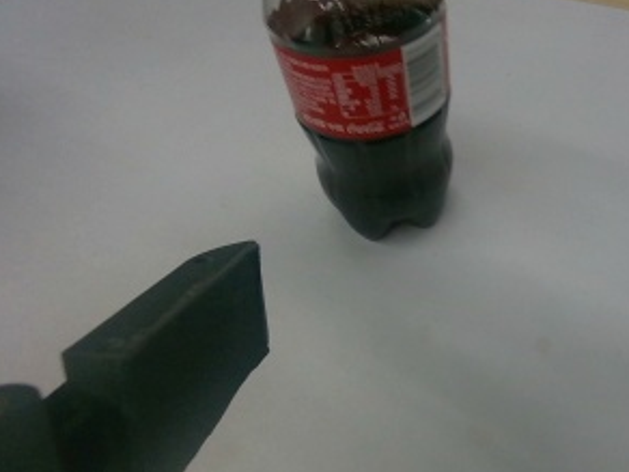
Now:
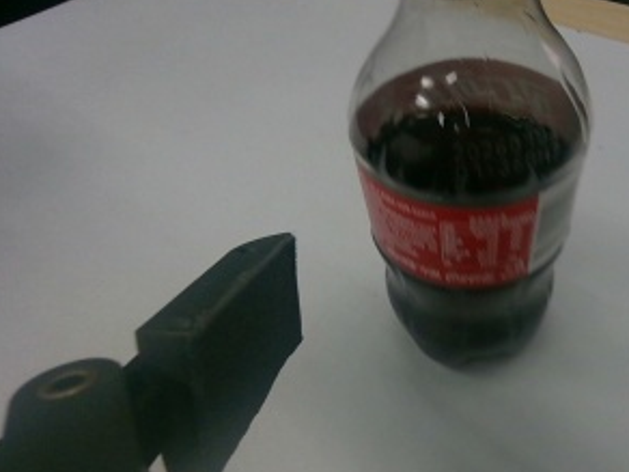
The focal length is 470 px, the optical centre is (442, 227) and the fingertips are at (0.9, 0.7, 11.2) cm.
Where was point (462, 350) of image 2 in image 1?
[378, 216]
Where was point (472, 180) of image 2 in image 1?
[346, 32]
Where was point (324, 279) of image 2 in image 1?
[271, 187]
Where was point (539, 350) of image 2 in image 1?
[452, 224]
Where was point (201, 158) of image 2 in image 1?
[159, 106]
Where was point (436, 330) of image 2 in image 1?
[356, 201]
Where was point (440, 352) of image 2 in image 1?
[364, 224]
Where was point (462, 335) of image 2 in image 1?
[374, 200]
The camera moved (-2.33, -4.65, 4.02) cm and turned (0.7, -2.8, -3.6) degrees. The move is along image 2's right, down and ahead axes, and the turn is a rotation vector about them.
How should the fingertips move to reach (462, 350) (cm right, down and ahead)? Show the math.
In image 1: (378, 216)
Lens distortion: small
Corrected for the turn = (378, 216) rotated by (-0.7, 2.8, 3.6) degrees = (402, 219)
Shift in y = 219 - 350 = -131 px
Pixels from centre = 219 - 227 = -8 px
Depth = (focal length * move down - pixels from centre * move ahead) / shift = (470 * (-4.65) - (-8) * 4.02) / (-131) = (-2185.5 - (-32.16)) / (-131) = -2153.34 / (-131) = 16.4 cm
Right of the camera = (x - centre x) * depth / focal length = (462 - 442) * 16.4 / 470 = 0.7 cm
Down from the camera = (y - centre y) * depth / focal length = (350 - 227) * 16.4 / 470 = 4.3 cm
From the fingertips = (right, down, depth) - fingertips = (0.7, 4.3, 16.4) - (0.9, 0.7, 11.2) = (-0.2, 3.6, 5.2) cm
Would the fingertips close on that exact spot? no
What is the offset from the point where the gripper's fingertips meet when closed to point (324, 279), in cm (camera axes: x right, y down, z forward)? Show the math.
In image 1: (271, 187)
Lens distortion: small
Corrected for the turn = (271, 187) rotated by (-0.7, 2.8, 3.6) degrees = (299, 184)
Shift in y = 184 - 279 = -95 px
Pixels from centre = 184 - 227 = -43 px
Depth = (focal length * move down - pixels from centre * move ahead) / shift = (470 * (-4.65) - (-43) * 4.02) / (-95) = (-2185.5 - (-172.86)) / (-95) = -2012.64 / (-95) = 21.2 cm
Right of the camera = (x - centre x) * depth / focal length = (324 - 442) * 21.2 / 470 = -5.3 cm
Down from the camera = (y - centre y) * depth / focal length = (279 - 227) * 21.2 / 470 = 2.3 cm
From the fingertips = (right, down, depth) - fingertips = (-5.3, 2.3, 21.2) - (0.9, 0.7, 11.2) = (-6.2, 1.6, 10.0) cm
Would the fingertips close on that exact spot? no
